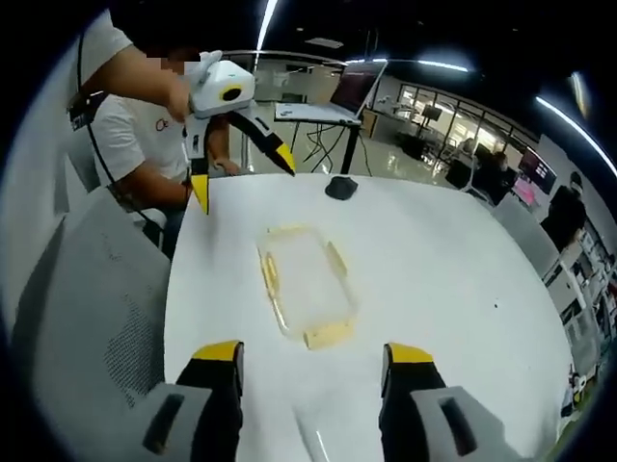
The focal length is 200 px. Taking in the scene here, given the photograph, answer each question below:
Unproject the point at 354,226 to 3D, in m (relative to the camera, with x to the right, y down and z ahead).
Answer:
(0.088, -0.036, 0.391)

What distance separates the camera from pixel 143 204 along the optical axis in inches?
18.23

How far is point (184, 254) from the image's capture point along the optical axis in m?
0.28

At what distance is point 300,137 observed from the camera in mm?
3158

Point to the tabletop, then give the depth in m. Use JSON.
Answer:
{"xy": [434, 279], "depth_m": 0.324}

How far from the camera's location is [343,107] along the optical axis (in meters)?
0.59

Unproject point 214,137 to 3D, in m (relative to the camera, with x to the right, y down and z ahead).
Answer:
(-0.133, -0.152, 0.234)

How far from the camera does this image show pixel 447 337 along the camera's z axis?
23.9 cm

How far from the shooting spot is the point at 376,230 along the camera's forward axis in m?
0.40

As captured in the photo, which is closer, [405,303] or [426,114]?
[405,303]

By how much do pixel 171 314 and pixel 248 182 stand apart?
1.137ft

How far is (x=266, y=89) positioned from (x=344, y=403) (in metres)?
6.32

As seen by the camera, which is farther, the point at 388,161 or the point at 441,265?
the point at 388,161

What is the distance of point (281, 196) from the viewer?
42.9cm

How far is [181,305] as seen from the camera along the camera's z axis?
0.22 metres

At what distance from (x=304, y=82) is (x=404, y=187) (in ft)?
19.16

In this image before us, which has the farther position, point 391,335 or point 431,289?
point 431,289

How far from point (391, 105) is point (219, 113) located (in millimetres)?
5745
